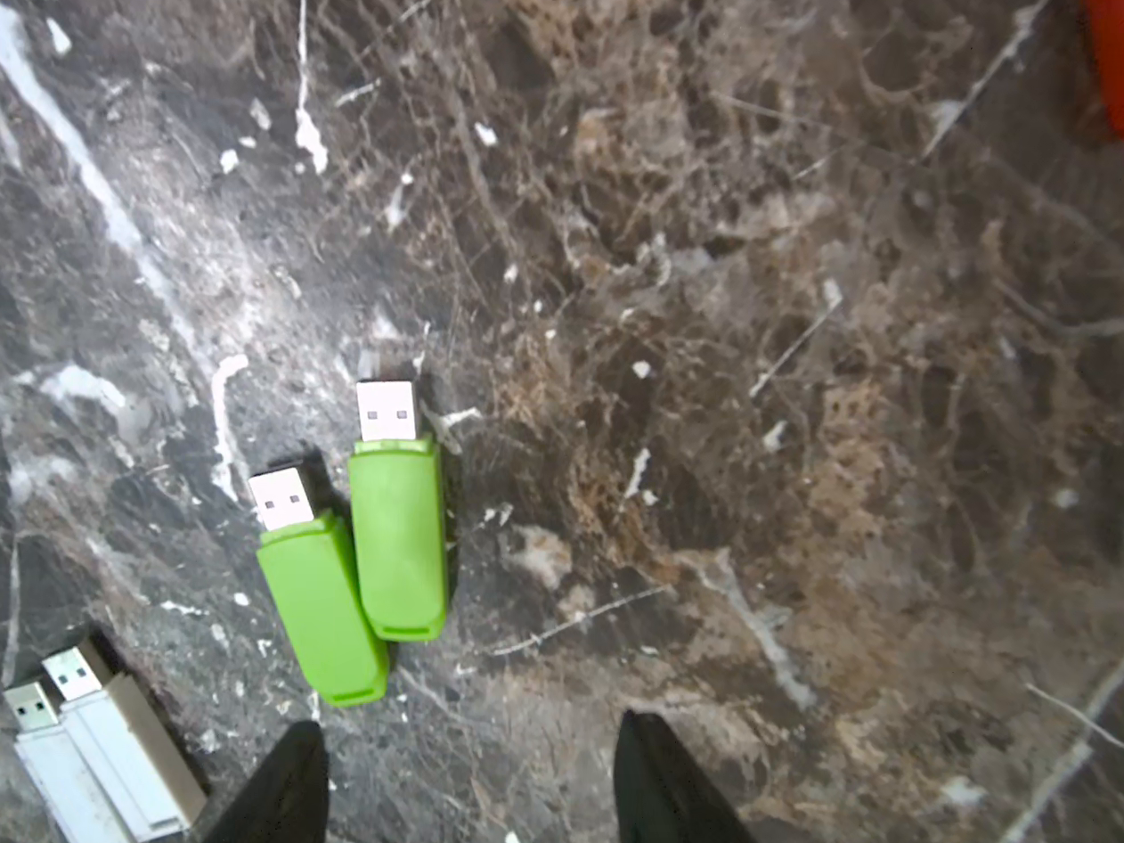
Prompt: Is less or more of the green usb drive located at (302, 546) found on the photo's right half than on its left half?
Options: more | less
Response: less

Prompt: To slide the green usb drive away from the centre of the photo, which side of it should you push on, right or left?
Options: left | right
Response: right

